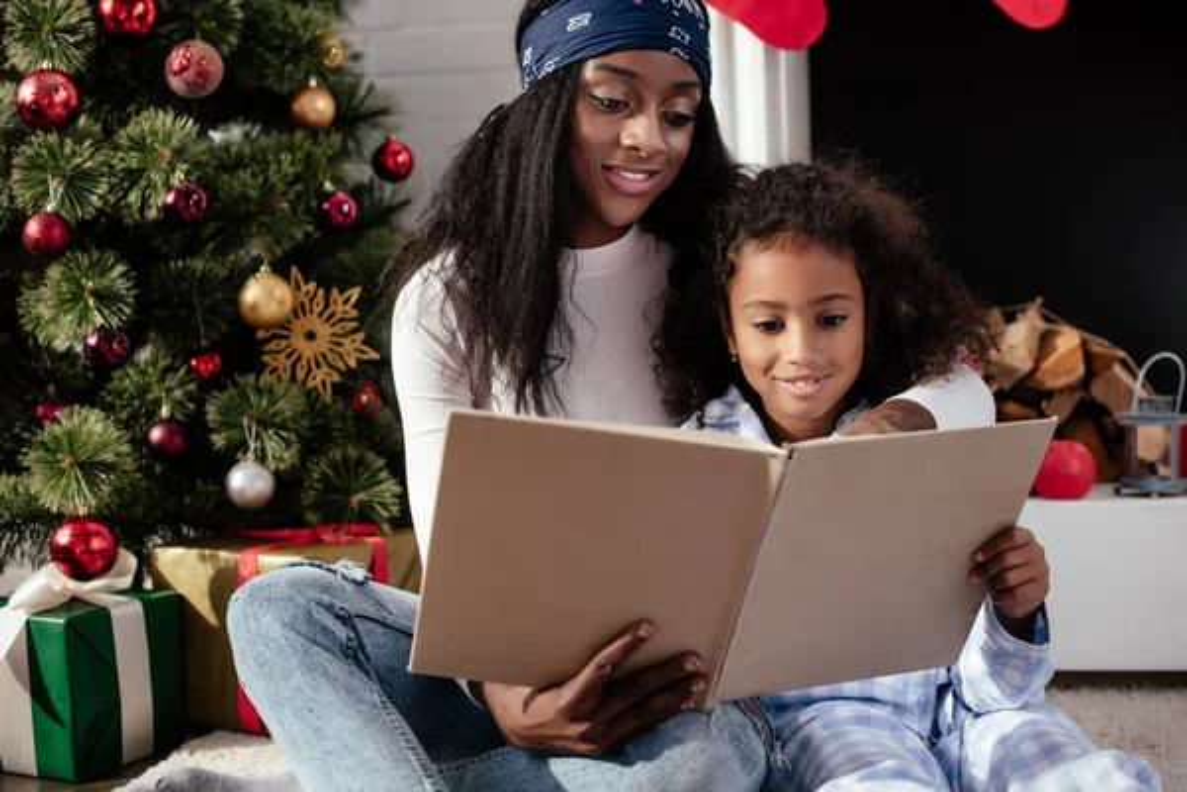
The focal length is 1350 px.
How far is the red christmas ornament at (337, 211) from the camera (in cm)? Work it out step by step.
Opposite edges: (340, 189), (340, 229)
True size ≈ 5.9 cm
Size in the image = 229 − 189 = 40 px
Depth = focal length × true size / size in the image = 1350 × 5.9 / 40 = 199.1 cm
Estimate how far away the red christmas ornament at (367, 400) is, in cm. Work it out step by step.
Opposite edges: (365, 380), (366, 416)
True size ≈ 5.4 cm
Size in the image = √((366 − 365)² + (416 − 380)²) = 36 px
Depth = focal length × true size / size in the image = 1350 × 5.4 / 36 = 202.5 cm
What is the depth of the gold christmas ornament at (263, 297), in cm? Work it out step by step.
Opposite edges: (282, 277), (247, 324)
True size ≈ 8.5 cm
Size in the image = √((282 − 247)² + (324 − 277)²) = 59 px
Depth = focal length × true size / size in the image = 1350 × 8.5 / 59 = 194.5 cm
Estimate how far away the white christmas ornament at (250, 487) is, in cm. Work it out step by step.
Opposite edges: (224, 484), (275, 484)
True size ≈ 7.2 cm
Size in the image = 275 − 224 = 51 px
Depth = focal length × true size / size in the image = 1350 × 7.2 / 51 = 190.6 cm
